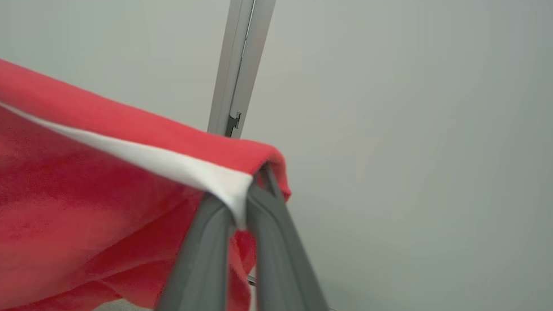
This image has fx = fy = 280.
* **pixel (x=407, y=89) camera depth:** 47.5 cm
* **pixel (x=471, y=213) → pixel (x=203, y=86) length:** 58.5 cm
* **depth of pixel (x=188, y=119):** 52.9 cm
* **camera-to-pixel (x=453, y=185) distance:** 56.2 cm
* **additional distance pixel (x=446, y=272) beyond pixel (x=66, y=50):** 20.3 cm
